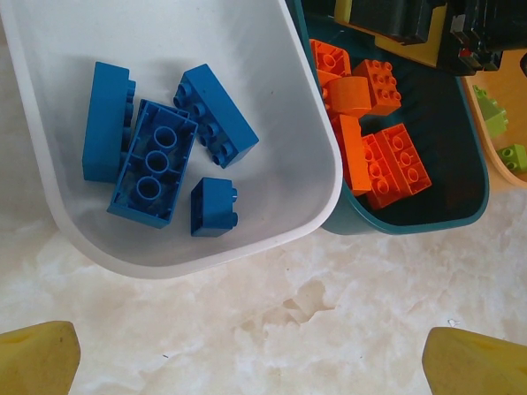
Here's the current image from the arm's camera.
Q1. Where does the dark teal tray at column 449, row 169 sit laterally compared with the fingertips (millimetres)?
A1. 178 millimetres to the right

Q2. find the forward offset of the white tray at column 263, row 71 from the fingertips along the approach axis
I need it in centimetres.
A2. 20.7 centimetres

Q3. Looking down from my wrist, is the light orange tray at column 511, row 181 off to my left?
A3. No

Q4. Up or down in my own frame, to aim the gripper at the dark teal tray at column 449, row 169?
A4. Down

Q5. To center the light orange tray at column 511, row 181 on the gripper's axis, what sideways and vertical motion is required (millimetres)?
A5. 232 millimetres to the right / 36 millimetres down

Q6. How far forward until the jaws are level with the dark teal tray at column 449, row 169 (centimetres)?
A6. 22.9 centimetres

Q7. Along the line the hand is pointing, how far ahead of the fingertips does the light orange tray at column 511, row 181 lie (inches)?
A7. 8.7 inches

